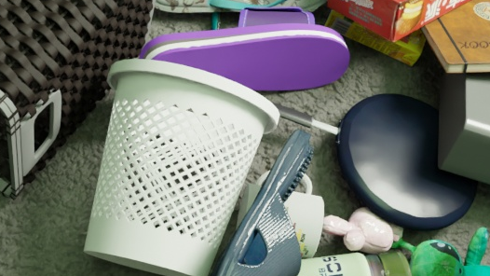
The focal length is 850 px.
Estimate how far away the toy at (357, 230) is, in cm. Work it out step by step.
Opposite edges: (327, 215), (388, 250)
Actual span ≈ 8.5 cm
Apparent span = √((388 - 327)² + (250 - 215)²) = 70 px
Depth = focal length × actual span / apparent span = 850 × 8.5 / 70 = 103.2 cm
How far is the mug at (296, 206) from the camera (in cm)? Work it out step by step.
Opposite edges: (237, 214), (324, 214)
Actual span ≈ 10.3 cm
Apparent span = 324 - 237 = 87 px
Depth = focal length × actual span / apparent span = 850 × 10.3 / 87 = 100.6 cm
